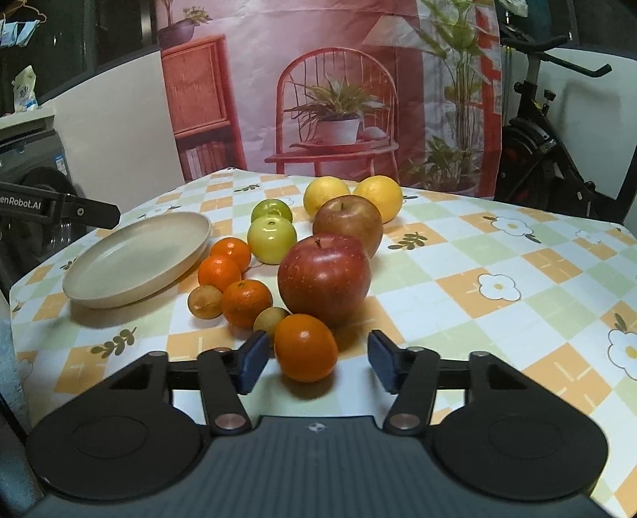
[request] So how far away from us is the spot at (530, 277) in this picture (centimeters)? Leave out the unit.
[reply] 22.5
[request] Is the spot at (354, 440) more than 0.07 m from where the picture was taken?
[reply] nope
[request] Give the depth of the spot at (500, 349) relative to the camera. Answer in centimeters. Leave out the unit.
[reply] 16.6
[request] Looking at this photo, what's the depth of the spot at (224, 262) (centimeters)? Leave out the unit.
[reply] 23.8
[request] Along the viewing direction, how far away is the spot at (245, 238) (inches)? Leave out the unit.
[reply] 13.6
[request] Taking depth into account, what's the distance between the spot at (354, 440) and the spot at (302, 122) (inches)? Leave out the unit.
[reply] 37.8
